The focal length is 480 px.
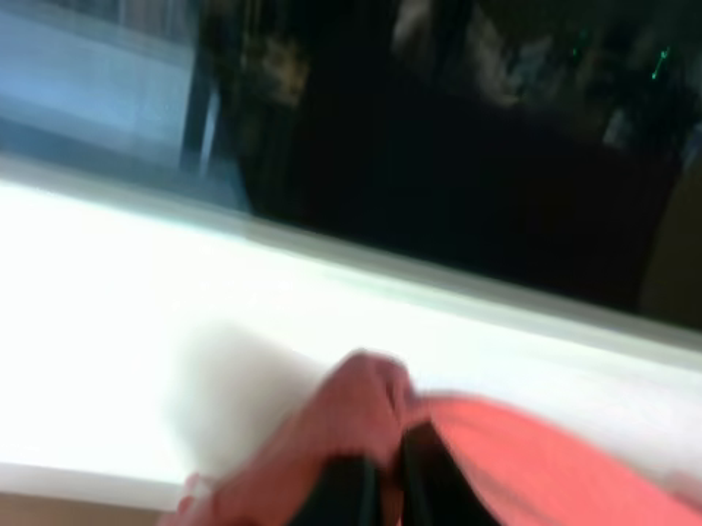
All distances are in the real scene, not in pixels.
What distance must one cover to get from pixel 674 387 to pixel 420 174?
38.7cm

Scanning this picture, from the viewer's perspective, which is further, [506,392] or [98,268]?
[506,392]

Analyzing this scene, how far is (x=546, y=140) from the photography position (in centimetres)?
44.4

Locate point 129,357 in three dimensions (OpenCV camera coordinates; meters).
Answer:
(-0.224, 0.096, 0.501)

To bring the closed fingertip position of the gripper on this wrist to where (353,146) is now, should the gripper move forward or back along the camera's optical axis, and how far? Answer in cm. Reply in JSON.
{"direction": "forward", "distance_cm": 35.9}

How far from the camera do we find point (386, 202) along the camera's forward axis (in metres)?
0.474

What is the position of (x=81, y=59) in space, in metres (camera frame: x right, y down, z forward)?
(-0.235, -0.178, 0.433)

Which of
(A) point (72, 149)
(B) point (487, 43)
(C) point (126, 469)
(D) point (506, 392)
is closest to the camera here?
(B) point (487, 43)

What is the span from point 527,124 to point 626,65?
4.02 inches

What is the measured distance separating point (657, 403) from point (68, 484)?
70.2 cm

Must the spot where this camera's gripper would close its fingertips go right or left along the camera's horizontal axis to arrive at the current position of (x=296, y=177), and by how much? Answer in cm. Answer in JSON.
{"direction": "left", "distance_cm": 5.9}

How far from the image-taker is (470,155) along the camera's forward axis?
453mm

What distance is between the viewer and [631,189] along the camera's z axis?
45.9cm

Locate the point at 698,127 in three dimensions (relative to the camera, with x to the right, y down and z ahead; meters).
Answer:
(0.337, -0.131, 0.431)

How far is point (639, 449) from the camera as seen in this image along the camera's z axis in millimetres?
567

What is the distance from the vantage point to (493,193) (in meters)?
0.466

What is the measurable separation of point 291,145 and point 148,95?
0.438ft

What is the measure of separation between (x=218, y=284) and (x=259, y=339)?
0.072m

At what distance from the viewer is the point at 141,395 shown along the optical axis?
0.529 metres

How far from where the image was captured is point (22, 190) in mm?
420

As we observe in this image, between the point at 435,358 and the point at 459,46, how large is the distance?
1.000 feet

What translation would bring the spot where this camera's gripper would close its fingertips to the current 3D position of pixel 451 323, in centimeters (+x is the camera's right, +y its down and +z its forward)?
(9.5, 2.7, 37.9)

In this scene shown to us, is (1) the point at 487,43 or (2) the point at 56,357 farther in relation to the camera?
(2) the point at 56,357

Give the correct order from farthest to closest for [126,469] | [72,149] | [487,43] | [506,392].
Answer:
[126,469]
[506,392]
[72,149]
[487,43]

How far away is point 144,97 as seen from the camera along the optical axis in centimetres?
44.4

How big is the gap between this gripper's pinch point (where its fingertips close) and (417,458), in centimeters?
2.6
